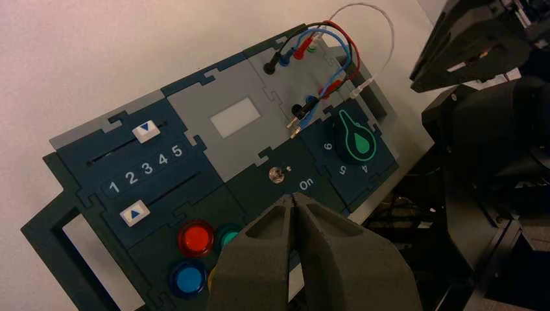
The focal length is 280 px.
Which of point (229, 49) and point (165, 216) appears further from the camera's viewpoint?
point (229, 49)

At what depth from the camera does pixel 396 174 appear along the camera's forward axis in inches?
18.17

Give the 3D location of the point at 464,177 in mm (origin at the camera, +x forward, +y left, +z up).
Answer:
(374, -255, -27)

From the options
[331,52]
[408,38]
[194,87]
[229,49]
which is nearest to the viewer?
[194,87]

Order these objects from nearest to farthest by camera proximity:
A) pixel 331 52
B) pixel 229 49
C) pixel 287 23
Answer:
1. pixel 331 52
2. pixel 229 49
3. pixel 287 23

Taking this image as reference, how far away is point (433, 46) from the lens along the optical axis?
0.240 meters

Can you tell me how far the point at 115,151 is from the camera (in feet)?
0.783

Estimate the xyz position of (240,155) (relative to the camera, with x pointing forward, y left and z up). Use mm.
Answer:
(281, 34, 2)

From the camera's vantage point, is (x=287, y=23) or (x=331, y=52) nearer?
(x=331, y=52)

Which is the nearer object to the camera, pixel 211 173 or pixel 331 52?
pixel 211 173

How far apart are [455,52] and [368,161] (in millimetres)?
153

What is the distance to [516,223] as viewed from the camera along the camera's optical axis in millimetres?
383

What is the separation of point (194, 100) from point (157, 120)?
40 millimetres

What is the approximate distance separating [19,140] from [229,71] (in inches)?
8.95

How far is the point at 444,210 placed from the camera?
36.0 cm

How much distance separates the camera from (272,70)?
31.2cm

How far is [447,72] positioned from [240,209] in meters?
0.217

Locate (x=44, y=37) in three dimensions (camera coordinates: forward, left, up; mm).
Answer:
(314, 259, 136)

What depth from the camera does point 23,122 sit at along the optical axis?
0.290m

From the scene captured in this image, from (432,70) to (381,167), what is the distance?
139mm

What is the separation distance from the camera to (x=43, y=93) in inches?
11.91

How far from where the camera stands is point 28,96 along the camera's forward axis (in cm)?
29.7

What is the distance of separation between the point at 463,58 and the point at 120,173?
11.46 inches
